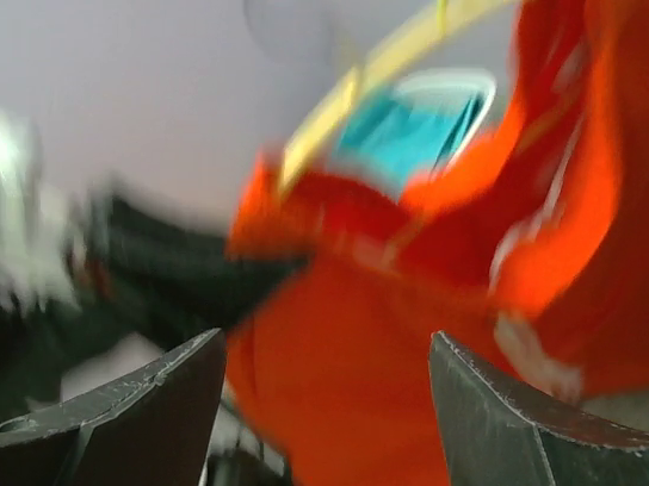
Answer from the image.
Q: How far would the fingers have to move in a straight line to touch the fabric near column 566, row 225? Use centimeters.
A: 22.5
